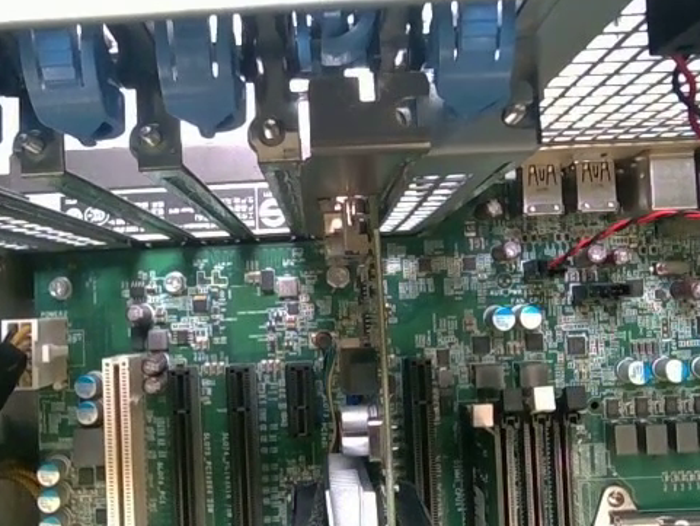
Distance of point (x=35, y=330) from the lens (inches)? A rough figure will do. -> 7 inches
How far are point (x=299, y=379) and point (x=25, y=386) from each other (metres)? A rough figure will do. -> 0.09 metres
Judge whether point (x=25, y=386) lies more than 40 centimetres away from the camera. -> no
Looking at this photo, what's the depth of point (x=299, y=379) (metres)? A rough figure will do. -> 0.19 metres
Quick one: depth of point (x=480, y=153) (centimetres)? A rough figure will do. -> 10 centimetres
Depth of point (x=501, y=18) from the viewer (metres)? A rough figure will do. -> 0.08 metres
